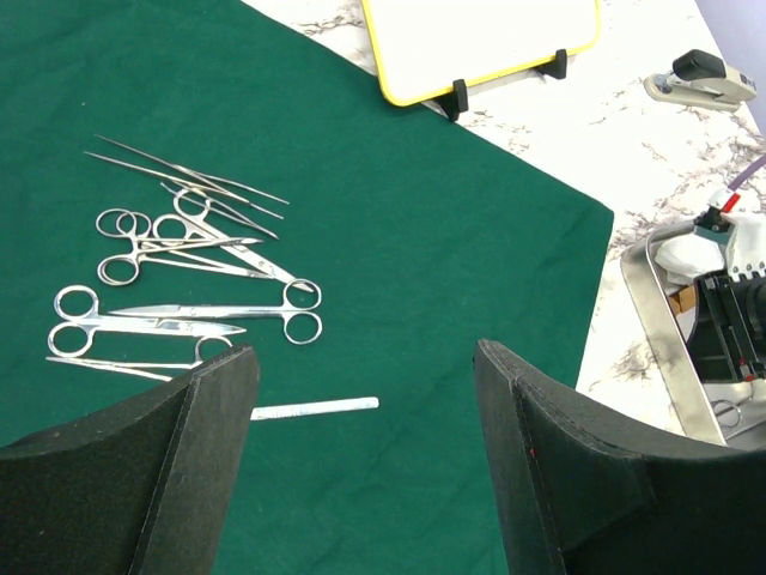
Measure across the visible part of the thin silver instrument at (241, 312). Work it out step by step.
Actual span ≈ 15.1 cm
Edges: (111, 312), (312, 312)
Apparent span = 312 - 111 = 201 px
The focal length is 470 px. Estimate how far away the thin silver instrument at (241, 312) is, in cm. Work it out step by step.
Distance = focal length · actual span / apparent span = 470 · 15.1 / 201 = 35.3 cm
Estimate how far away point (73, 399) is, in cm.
32.8
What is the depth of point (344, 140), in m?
0.44
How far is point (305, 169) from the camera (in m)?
0.42
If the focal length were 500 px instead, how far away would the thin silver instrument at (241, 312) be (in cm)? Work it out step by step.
Distance = focal length · actual span / apparent span = 500 · 15.1 / 201 = 37.6 cm
